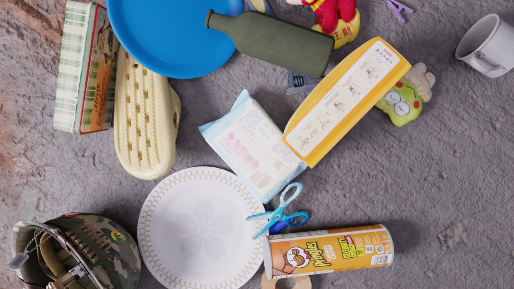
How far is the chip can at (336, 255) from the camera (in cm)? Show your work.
Edges: (263, 258), (392, 242)
Real size across the view: about 22.9 cm
Size in pixels = sqrt((392 - 263)^2 + (258 - 242)^2) = 130 px
Focal length: about 370 px
Depth = focal length * real size / size in pixels = 370 * 22.9 / 130 = 65.2 cm
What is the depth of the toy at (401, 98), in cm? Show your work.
Edges: (432, 73), (389, 117)
Real size across the view: about 10.7 cm
Size in pixels = sqrt((432 - 389)^2 + (117 - 73)^2) = 62 px
Depth = focal length * real size / size in pixels = 370 * 10.7 / 62 = 63.9 cm
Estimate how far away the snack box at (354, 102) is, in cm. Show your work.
Edges: (393, 47), (291, 150)
Real size across the view: about 22.5 cm
Size in pixels = sqrt((393 - 291)^2 + (150 - 47)^2) = 145 px
Depth = focal length * real size / size in pixels = 370 * 22.5 / 145 = 57.4 cm
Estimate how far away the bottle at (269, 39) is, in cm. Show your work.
Edges: (205, 17), (329, 60)
Real size across the view: about 21.2 cm
Size in pixels = sqrt((329 - 205)^2 + (60 - 17)^2) = 131 px
Depth = focal length * real size / size in pixels = 370 * 21.2 / 131 = 59.9 cm
